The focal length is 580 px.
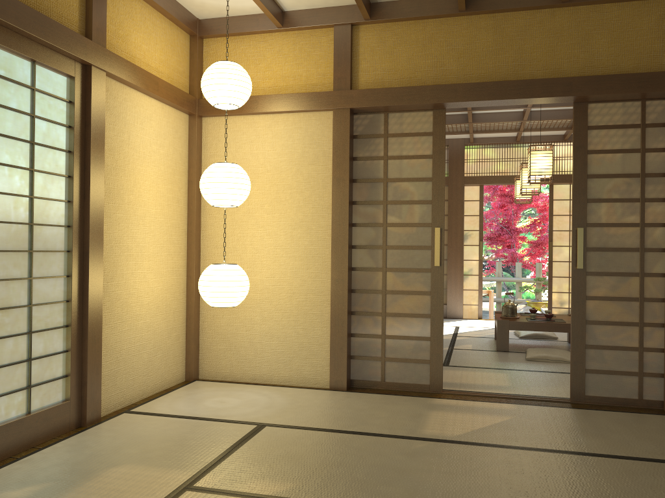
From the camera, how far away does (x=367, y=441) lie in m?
3.30

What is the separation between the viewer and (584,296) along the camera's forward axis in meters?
4.26

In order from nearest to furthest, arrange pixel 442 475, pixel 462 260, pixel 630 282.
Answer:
pixel 442 475 → pixel 630 282 → pixel 462 260

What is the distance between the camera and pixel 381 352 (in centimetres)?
464

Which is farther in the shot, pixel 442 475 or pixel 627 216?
pixel 627 216

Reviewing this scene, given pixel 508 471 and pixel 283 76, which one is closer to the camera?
pixel 508 471

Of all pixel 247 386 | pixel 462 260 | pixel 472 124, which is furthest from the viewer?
pixel 462 260

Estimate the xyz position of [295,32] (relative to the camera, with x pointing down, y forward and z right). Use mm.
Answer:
(-1769, 4704, -305)

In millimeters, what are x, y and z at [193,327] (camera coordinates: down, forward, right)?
(653, 4804, -1157)

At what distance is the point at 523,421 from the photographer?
3.73m

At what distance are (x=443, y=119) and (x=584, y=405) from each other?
2383 millimetres

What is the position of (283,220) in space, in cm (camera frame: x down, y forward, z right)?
(-24, 472, -40)

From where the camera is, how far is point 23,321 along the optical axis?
313 centimetres

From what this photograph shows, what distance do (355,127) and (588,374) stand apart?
8.56ft

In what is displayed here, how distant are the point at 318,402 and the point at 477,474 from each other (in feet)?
5.07

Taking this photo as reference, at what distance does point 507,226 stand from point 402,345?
27.3ft

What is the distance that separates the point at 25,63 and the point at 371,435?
285cm

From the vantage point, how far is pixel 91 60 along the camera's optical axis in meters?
3.52

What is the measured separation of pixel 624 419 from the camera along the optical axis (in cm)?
380

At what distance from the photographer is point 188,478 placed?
2.74 meters

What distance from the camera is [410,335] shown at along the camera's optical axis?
458 centimetres

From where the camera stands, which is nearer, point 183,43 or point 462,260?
point 183,43

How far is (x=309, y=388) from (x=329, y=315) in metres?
0.60
